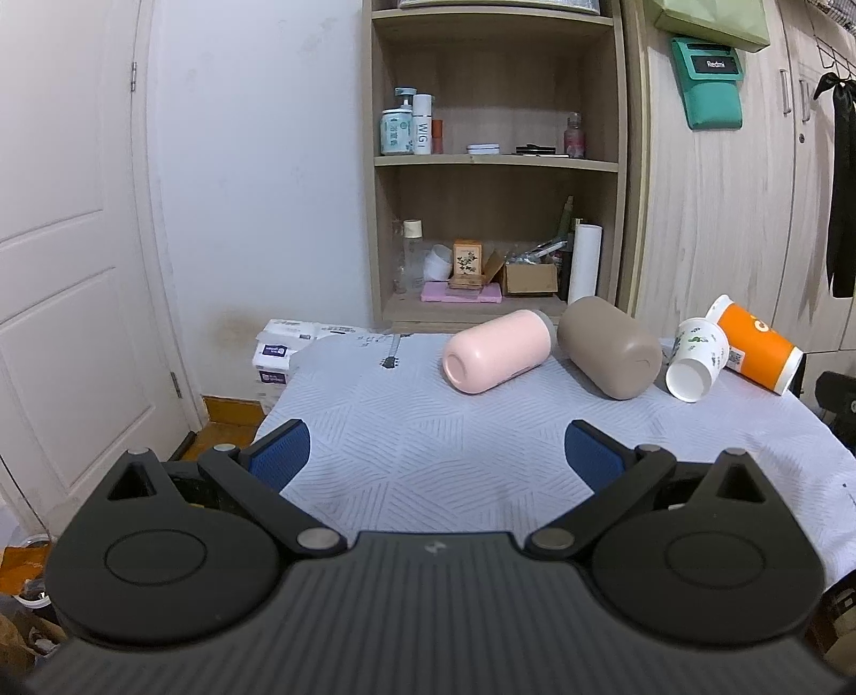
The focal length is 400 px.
Measured across, the pink cup at (496, 350) comes to 6.0 centimetres.
In this image, the depth of the pink cup at (496, 350) is roughly 36.6 centimetres.
Checking the worktop at (428, 459) against the taupe cup at (609, 348), the farther from the camera turns out to be the taupe cup.
